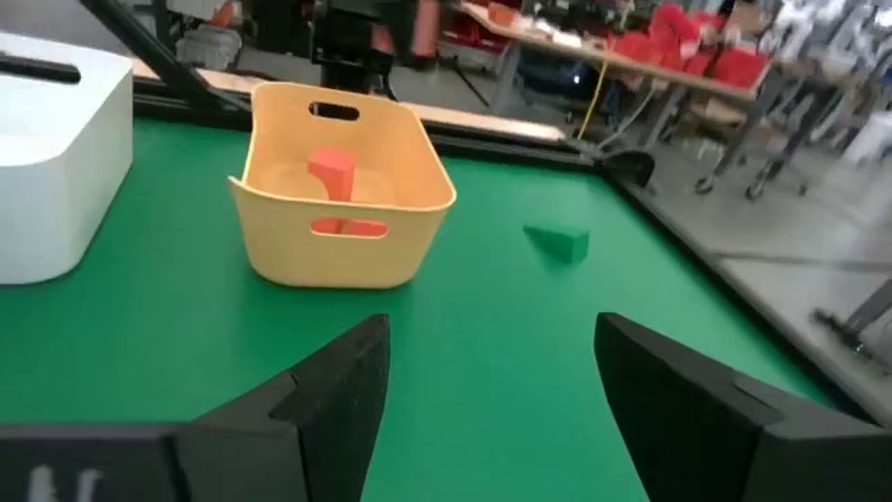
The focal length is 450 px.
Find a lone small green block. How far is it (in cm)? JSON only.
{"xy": [559, 240], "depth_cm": 42.4}
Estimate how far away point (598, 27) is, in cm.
239.5
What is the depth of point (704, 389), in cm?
6.7
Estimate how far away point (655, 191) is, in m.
2.940
